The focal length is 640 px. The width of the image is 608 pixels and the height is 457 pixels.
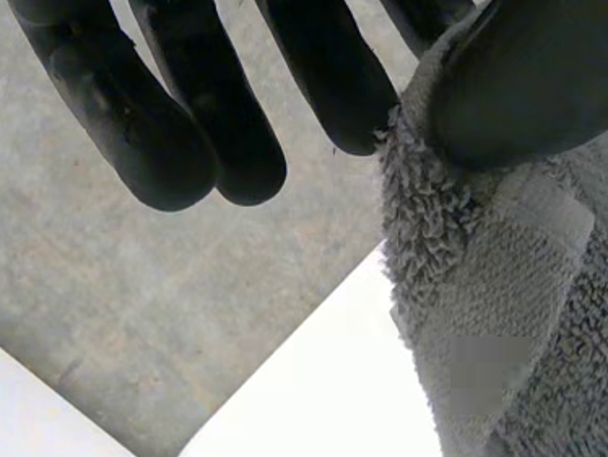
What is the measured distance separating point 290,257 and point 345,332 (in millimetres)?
131

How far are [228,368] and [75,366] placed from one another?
14.8 cm

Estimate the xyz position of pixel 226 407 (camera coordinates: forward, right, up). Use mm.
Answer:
(641, -75, -177)

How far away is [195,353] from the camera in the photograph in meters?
0.650

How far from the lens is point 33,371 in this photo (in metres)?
0.640

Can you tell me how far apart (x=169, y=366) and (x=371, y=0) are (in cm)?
41.1

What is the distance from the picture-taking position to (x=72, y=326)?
0.637 meters

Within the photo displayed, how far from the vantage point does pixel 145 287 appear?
0.636 m

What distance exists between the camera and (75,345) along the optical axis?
25.20 inches

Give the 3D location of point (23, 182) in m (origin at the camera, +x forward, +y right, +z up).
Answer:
(0.612, -0.261, 0.043)

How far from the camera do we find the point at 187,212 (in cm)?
62.7

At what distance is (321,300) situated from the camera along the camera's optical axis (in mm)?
648

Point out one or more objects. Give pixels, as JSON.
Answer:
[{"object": "towel", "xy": [590, 337]}]

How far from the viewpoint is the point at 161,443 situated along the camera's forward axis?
2.168ft

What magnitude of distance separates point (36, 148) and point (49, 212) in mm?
60
